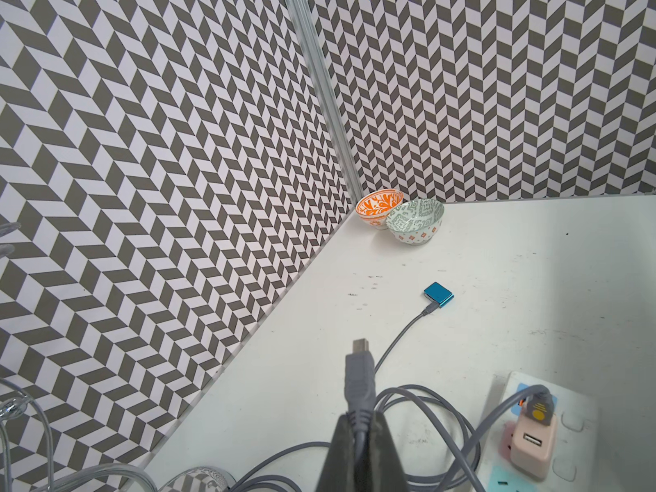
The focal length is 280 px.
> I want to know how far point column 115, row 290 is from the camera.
39.4 centimeters, roughly.
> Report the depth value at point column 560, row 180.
Roughly 57.1 centimeters from the viewpoint.
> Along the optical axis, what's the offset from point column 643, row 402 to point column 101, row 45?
by 15.3 centimeters
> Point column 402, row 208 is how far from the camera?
That's 59.6 centimeters.
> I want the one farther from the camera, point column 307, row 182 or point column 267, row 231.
Point column 307, row 182 is the more distant one.
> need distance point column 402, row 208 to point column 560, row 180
34.3 centimeters
